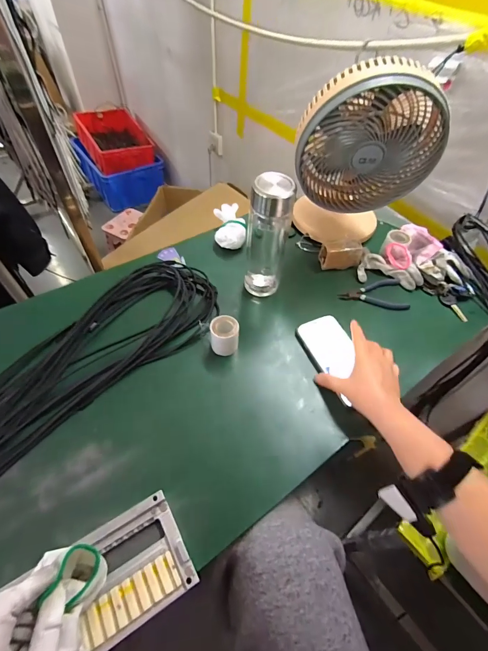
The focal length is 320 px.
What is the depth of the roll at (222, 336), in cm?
50.7
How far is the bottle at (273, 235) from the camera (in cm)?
54.2
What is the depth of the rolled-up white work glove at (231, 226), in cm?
67.6
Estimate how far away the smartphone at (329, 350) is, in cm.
50.1
